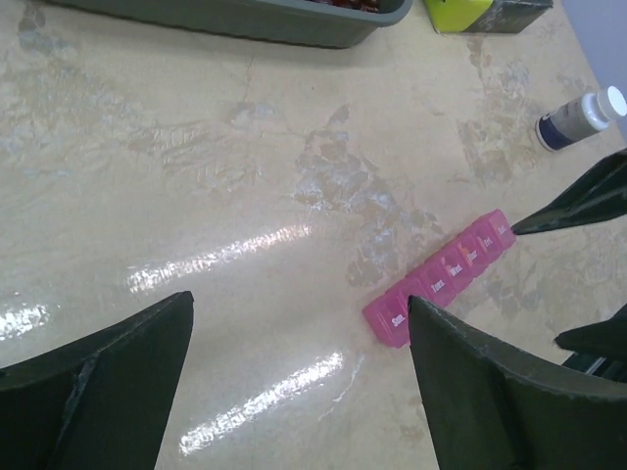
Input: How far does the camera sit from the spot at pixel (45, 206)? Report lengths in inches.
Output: about 9 in
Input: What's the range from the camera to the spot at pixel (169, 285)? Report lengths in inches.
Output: about 10 in
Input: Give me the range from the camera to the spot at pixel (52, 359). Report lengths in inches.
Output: about 3 in
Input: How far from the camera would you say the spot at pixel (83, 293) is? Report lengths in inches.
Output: about 9 in
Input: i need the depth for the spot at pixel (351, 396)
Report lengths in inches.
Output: about 12 in
